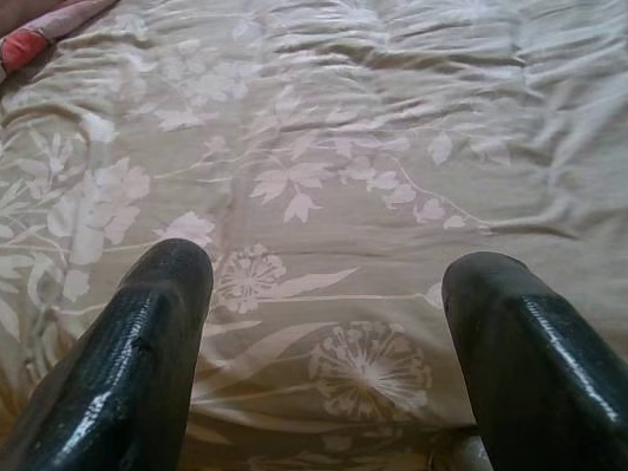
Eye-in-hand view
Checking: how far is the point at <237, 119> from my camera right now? 19.3 in
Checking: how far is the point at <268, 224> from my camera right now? 16.2 in
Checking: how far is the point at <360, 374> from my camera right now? 13.7 in
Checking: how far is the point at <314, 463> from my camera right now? 16.1 in
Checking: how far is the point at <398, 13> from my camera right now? 21.7 in
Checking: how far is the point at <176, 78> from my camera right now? 21.3 in
